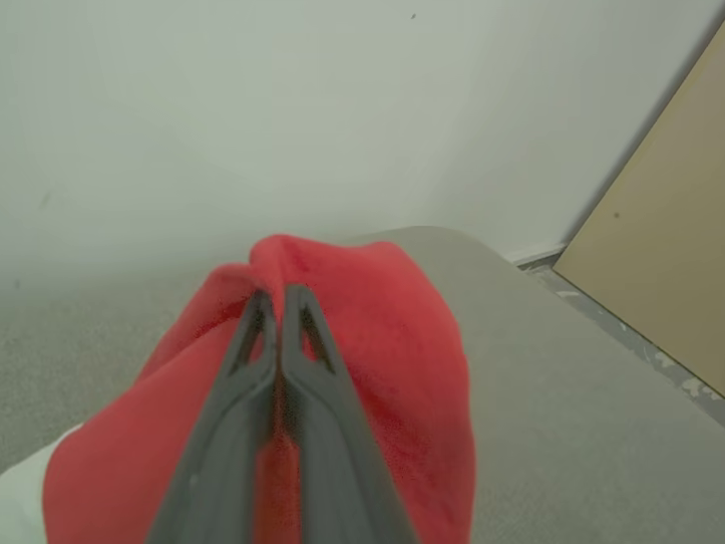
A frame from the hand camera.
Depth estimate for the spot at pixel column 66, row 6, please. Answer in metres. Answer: around 0.334 metres
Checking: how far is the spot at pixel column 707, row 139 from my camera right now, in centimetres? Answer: around 114.1 centimetres
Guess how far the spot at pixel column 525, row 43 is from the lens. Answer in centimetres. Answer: around 75.4 centimetres
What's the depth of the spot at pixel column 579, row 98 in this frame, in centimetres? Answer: around 96.7 centimetres
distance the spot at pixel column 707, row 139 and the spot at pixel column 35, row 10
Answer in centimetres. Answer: around 126.7 centimetres
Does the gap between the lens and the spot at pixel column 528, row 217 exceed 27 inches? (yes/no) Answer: yes
